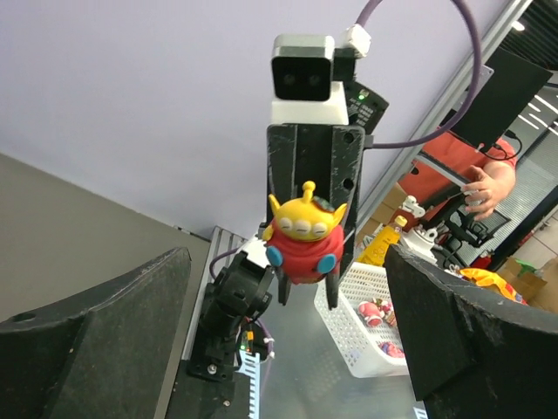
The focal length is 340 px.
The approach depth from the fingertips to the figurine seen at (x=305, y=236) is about 12 mm.
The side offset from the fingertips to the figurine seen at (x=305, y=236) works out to 9 mm right.
